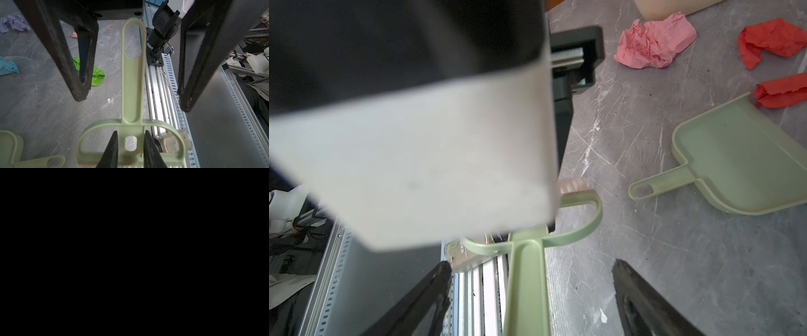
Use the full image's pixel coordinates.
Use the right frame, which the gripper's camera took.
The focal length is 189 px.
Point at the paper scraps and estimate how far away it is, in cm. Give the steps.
Position in the image: (652, 43)
Edges: (651, 21), (659, 68)
Size in the image = √((659 − 651)² + (68 − 21)²) = 48 px
Actual size ≈ 8.5 cm
Distance = focal length × actual size ÷ size in the image = 189 × 8.5 ÷ 48 = 33.5 cm
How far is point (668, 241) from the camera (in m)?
0.23
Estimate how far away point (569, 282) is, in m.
0.25
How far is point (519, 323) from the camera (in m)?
0.08
